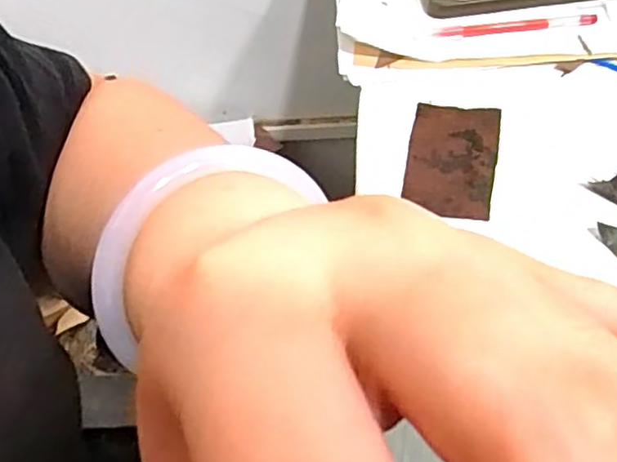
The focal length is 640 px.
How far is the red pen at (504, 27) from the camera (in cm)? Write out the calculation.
Opposite edges: (432, 34), (598, 19)
Actual span parallel to the image plane ≈ 12.9 cm
Span in pixels = √((598 − 432)² + (34 − 19)²) = 167 px
Depth = focal length × actual span / span in pixels = 640 × 12.9 / 167 = 49.4 cm
